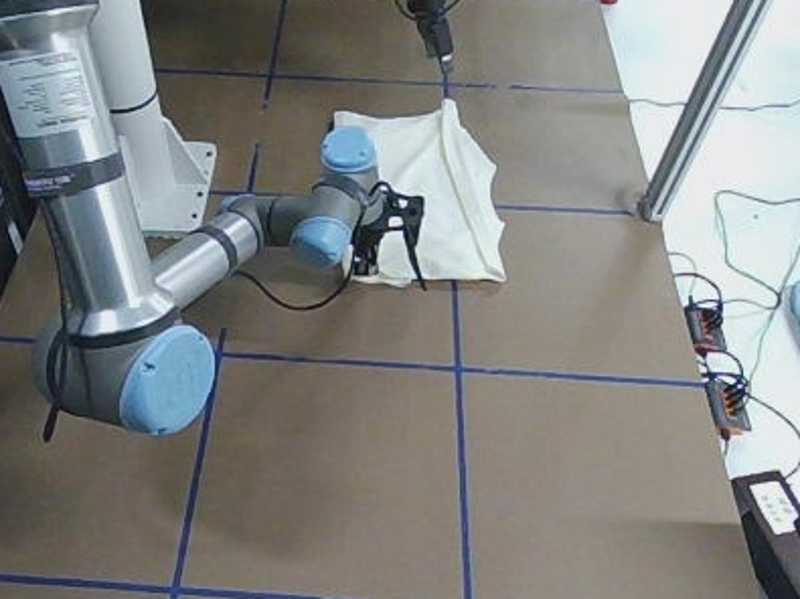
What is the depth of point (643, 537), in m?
1.063
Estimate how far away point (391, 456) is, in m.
1.144
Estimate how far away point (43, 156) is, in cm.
65.4
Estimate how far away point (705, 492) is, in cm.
110.6
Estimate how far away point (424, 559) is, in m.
1.047
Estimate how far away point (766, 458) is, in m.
1.256
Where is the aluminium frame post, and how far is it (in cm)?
(699, 132), 126.0 cm
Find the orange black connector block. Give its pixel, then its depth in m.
(705, 324), 1.375 m
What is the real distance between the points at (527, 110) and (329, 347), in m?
0.789
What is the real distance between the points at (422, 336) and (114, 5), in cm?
70.5
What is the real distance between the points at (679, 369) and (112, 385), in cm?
93.8
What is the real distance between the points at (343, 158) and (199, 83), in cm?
81.7
